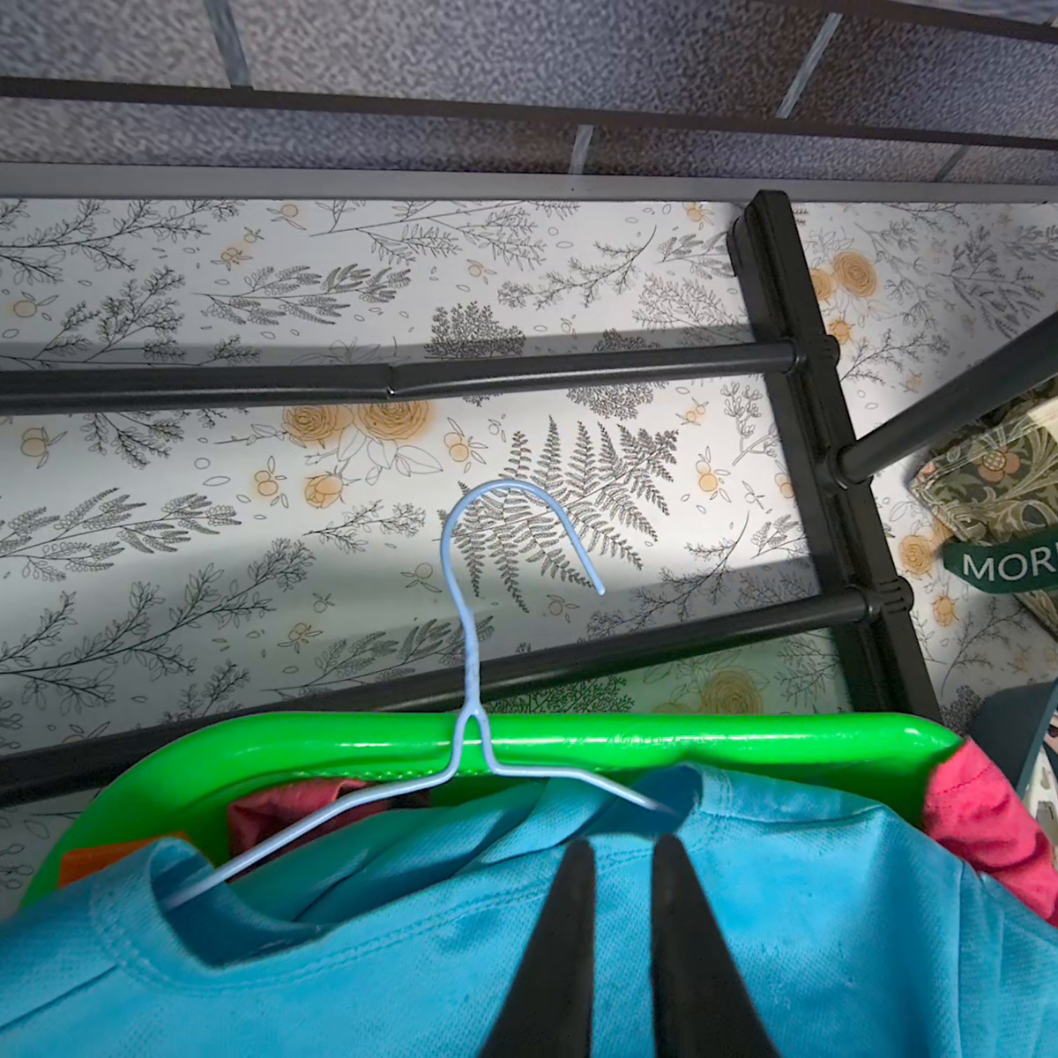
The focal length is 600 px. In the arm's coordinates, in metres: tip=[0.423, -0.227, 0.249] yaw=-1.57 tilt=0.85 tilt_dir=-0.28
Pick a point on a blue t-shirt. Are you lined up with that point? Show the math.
Blue t-shirt: pixel (400, 963)
Spot straight below the gripper: (501, 794)
Error right in the picture: about -0.031 m
Error up in the picture: about -0.043 m
Picture right, in the arm's axes = (cos(yaw), sin(yaw)) = (cos(-1.57), sin(-1.57)) = (0.001, -1.000)
Picture up, in the arm's axes = (-sin(yaw), cos(yaw)) = (1.000, 0.001)
Move = error right * picture right + error up * picture up = -0.031 * (0.001, -1.000) + (-0.043) * (1.000, 0.001) = (-0.043, 0.031) m
Goal = tip + move = (0.423, -0.227) + (-0.043, 0.031) = (0.380, -0.196) m
Distance to move = sqrt((-0.043)^2 + 0.031^2) = 0.053 m
Lined up (within 0.02 m)? 0.053 >= 0.02, so no
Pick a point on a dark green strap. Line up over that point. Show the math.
Dark green strap: pixel (1042, 554)
Spot straight below the gripper: (501, 794)
Error right in the picture: about 0.336 m
Error up in the picture: about 0.125 m
Picture right, in the arm's axes = (cos(yaw), sin(yaw)) = (cos(-1.57), sin(-1.57)) = (0.001, -1.000)
Picture up, in the arm's axes = (-sin(yaw), cos(yaw)) = (1.000, 0.001)
Move = error right * picture right + error up * picture up = 0.336 * (0.001, -1.000) + 0.125 * (1.000, 0.001) = (0.125, -0.336) m
Goal = tip + move = (0.423, -0.227) + (0.125, -0.336) = (0.548, -0.563) m
Distance to move = sqrt(0.125^2 + (-0.336)^2) = 0.358 m
Lined up before moving (within 0.02 m)? 0.358 >= 0.02, so no
